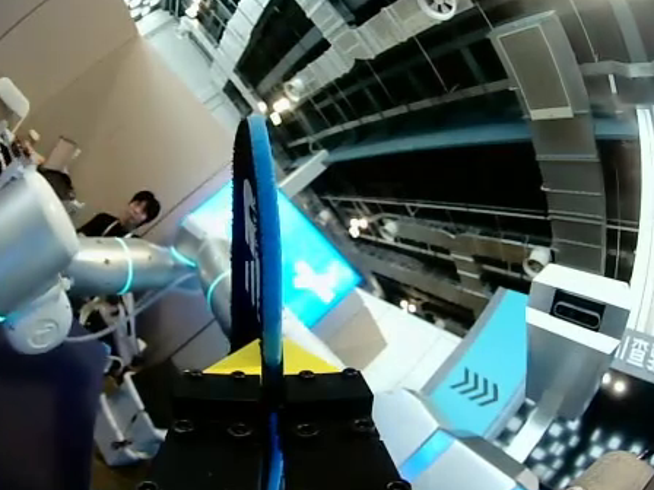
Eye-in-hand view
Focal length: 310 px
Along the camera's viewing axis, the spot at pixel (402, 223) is 24.9 ft out.
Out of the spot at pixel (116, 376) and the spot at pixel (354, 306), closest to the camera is the spot at pixel (116, 376).
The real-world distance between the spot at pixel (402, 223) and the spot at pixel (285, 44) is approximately 16.3 ft.
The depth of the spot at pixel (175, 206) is 6.4 ft.
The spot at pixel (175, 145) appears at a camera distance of 6.4 ft.
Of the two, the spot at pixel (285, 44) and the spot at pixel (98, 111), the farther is the spot at pixel (285, 44).
